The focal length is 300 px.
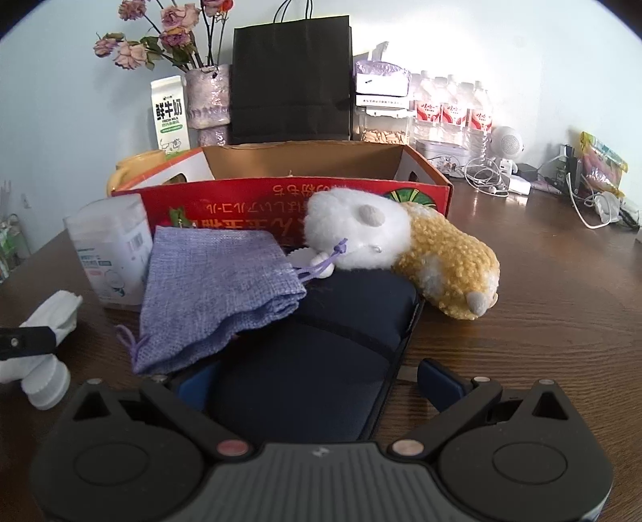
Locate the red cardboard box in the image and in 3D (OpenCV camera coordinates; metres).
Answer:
(249, 201), at (-0.061, -0.074, 0.239)

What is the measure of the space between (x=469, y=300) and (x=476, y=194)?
38.2 centimetres

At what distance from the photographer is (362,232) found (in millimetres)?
161

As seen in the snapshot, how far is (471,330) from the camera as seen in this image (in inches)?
7.36

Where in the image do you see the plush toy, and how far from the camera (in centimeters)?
(401, 245), 17.9 centimeters

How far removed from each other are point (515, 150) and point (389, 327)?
639mm

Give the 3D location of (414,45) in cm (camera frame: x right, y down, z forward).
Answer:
(20.7, -54.8, 47.6)

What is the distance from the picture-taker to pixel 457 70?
0.49 m

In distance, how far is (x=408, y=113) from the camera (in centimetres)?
48.1

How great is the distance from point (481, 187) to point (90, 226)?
1.927ft

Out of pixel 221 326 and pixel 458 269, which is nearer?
pixel 221 326

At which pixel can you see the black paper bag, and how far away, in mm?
[291, 76], 489 mm

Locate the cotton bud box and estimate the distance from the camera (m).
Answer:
[110, 253], 0.168 m

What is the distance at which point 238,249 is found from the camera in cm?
21.5

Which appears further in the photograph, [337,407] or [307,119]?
[307,119]

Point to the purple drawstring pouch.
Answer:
(213, 289)

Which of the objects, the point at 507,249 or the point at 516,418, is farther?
the point at 507,249

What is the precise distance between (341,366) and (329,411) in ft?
0.07

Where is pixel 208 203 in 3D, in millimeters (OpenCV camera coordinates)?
(-99, -75, 241)

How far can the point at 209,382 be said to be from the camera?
119 mm

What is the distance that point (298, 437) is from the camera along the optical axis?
4.21 inches

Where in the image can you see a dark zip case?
(321, 361)

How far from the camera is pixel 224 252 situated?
21.2 cm
